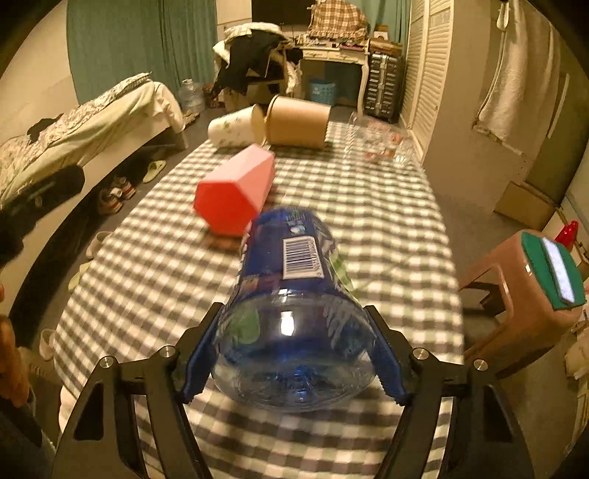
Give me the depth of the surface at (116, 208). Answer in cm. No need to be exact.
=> 103 centimetres
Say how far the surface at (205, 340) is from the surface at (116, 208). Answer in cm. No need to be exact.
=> 142 centimetres
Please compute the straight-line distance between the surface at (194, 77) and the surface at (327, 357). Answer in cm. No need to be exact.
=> 370 centimetres
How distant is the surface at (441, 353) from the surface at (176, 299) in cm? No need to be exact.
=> 22 centimetres
